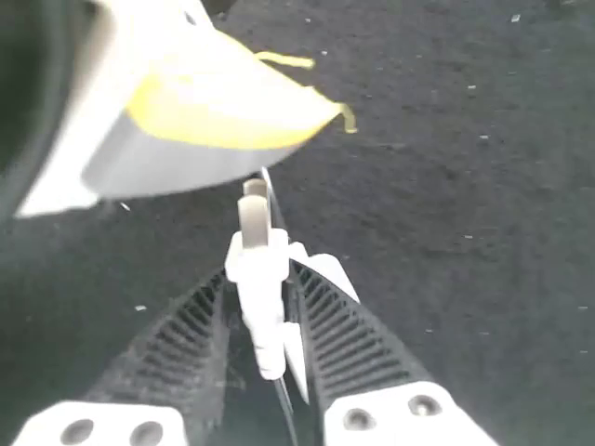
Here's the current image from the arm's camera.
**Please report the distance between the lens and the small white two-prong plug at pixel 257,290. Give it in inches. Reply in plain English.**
Around 4in.

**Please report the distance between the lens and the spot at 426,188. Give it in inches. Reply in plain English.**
Around 7in.

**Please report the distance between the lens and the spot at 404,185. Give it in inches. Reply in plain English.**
Around 7in.

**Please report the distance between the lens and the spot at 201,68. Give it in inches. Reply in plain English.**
Around 3in.

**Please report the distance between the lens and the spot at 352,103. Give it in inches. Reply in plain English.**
Around 7in.

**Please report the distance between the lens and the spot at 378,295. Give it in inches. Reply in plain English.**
Around 7in.

